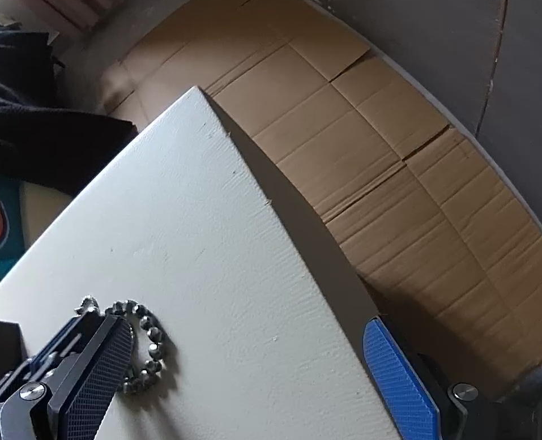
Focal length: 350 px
Is the spot at (504, 222) or is the spot at (94, 362) the farther one from the camera?
A) the spot at (504, 222)
B) the spot at (94, 362)
A)
Of the spot at (274, 131) and the spot at (118, 233), which sits deeper in the scene?
A) the spot at (118, 233)
B) the spot at (274, 131)
B)
Estimate the camera's range to the spot at (498, 153).
A) 51.1 cm
B) 79.3 cm
A)
The spot at (504, 222) to the spot at (118, 233), how far?
A) 38.5 cm
B) 58.7 cm
B)
